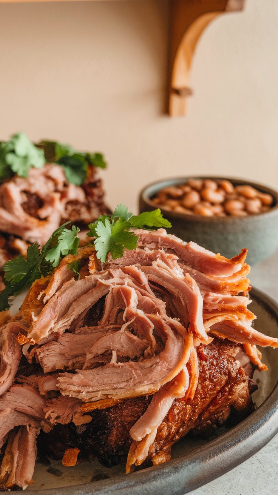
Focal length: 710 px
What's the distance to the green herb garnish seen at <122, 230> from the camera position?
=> 0.520 metres
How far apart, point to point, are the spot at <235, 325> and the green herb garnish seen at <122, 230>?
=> 0.108 metres
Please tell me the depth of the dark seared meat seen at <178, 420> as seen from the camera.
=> 0.491 metres
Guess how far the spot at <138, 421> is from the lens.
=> 0.475 metres
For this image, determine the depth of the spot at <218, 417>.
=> 0.513 metres
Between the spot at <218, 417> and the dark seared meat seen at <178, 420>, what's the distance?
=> 0.038 metres
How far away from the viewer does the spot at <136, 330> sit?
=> 0.487 metres
